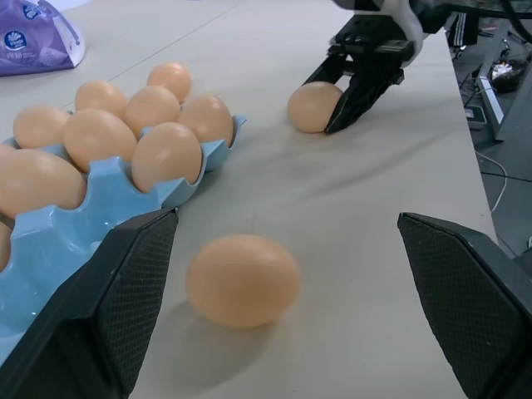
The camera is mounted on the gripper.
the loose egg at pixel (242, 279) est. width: 4.9 centimetres
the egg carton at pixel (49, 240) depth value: 15.5 centimetres
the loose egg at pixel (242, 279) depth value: 13.6 centimetres
